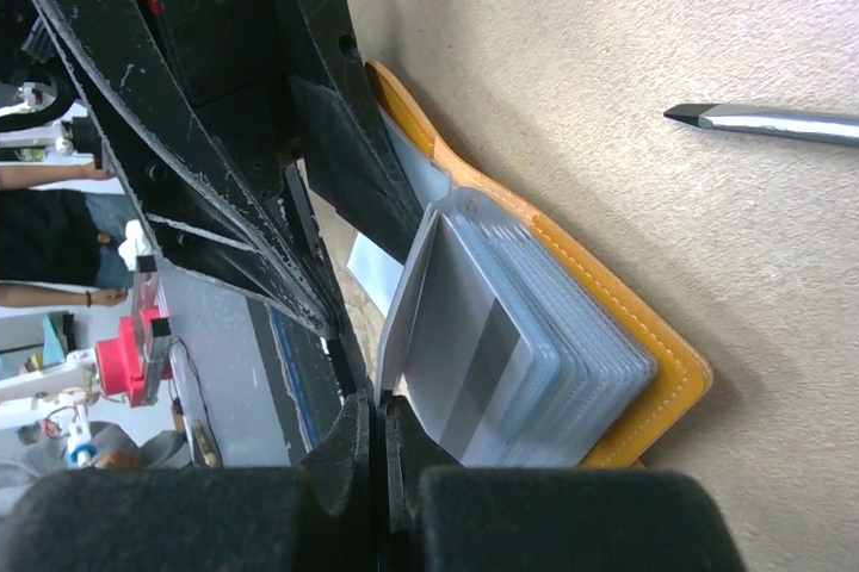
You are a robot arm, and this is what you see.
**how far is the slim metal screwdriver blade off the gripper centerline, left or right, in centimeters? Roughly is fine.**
For the slim metal screwdriver blade: 8 cm right.

